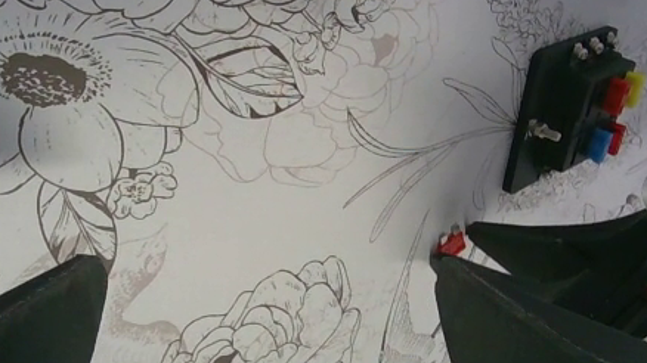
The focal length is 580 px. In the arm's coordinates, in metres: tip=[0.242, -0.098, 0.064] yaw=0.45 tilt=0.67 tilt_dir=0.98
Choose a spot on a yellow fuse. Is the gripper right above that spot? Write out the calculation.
Yellow fuse: at (635, 78)
Spot straight below the gripper: (150, 172)
Offset right in the image ~ 0.266 m
Offset up in the image ~ -0.014 m (measured in the arm's xy plane; from this camera angle, the point appears above the landing spot)
Image right, in the arm's axes = (cos(yaw), sin(yaw)) = (cos(0.45), sin(0.45)) = (0.900, 0.435)
Image up, in the arm's axes = (-sin(yaw), cos(yaw)) = (-0.435, 0.900)
Move = offset right * image right + offset up * image up = 0.266 * (0.900, 0.435) + (-0.014) * (-0.435, 0.900) = (0.245, 0.103) m
New position = tip + move = (0.242, -0.098) + (0.245, 0.103) = (0.487, 0.005) m
Distance to move = sqrt(0.245**2 + 0.103**2) = 0.266 m
Lined up (within 0.02 m)? 0.266 >= 0.02, so no
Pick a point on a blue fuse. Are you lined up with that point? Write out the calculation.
Blue fuse: at (600, 143)
Spot straight below the gripper: (150, 172)
Offset right in the image ~ 0.251 m
Offset up in the image ~ -0.050 m (measured in the arm's xy plane; from this camera angle, the point appears above the landing spot)
Image right, in the arm's axes = (cos(yaw), sin(yaw)) = (cos(0.45), sin(0.45)) = (0.900, 0.435)
Image up, in the arm's axes = (-sin(yaw), cos(yaw)) = (-0.435, 0.900)
Move = offset right * image right + offset up * image up = 0.251 * (0.900, 0.435) + (-0.050) * (-0.435, 0.900) = (0.248, 0.064) m
New position = tip + move = (0.242, -0.098) + (0.248, 0.064) = (0.490, -0.034) m
Distance to move = sqrt(0.248**2 + 0.064**2) = 0.256 m
Lined up (within 0.02 m)? 0.256 >= 0.02, so no
